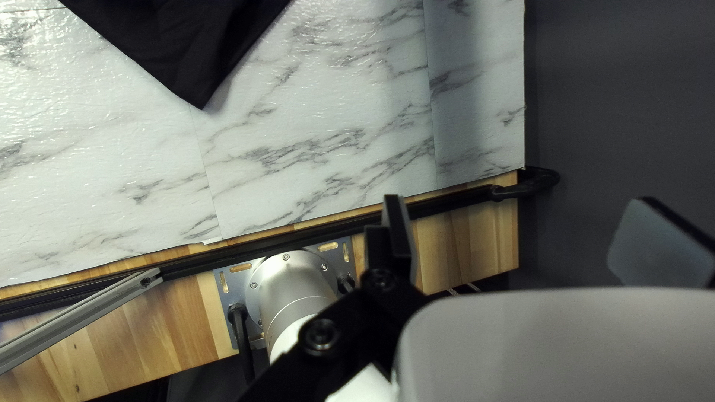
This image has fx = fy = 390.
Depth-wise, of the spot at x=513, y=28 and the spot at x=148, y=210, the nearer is the spot at x=148, y=210.
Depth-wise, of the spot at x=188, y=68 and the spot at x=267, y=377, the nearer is the spot at x=267, y=377.
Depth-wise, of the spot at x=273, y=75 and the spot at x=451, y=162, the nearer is the spot at x=273, y=75.
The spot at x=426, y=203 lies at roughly 22.3 in from the camera.
